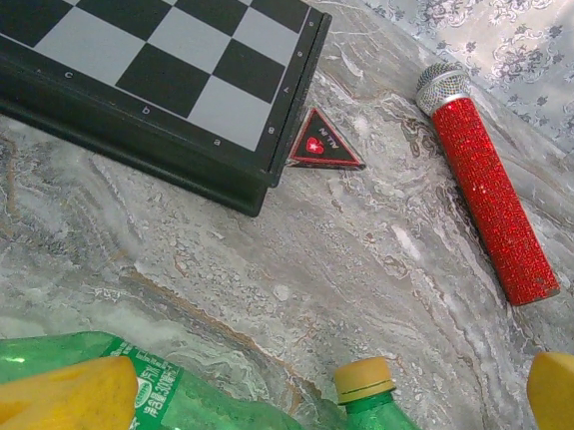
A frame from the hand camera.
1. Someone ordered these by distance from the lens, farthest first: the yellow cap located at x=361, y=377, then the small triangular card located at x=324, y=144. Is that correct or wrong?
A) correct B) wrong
B
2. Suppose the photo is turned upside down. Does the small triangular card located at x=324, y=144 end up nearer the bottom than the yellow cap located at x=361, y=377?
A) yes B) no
A
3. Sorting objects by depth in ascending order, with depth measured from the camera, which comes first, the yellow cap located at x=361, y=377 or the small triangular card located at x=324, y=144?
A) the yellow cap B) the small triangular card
A
